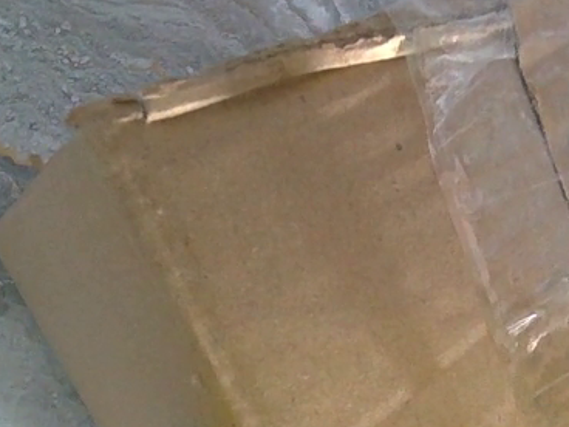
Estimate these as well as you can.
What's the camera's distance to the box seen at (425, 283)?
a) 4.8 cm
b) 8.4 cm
b
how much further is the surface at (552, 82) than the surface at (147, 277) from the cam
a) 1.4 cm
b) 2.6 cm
b
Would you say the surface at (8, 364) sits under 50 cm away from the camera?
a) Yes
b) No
a
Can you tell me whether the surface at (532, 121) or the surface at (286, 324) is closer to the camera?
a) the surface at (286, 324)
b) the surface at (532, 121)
a
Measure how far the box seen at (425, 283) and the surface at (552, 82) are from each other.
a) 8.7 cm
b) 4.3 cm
b
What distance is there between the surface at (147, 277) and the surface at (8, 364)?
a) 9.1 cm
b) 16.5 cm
b
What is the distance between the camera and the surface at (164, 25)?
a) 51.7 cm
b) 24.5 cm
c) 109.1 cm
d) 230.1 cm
b
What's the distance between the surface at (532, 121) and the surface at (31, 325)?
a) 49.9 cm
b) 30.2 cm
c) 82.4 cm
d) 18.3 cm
d
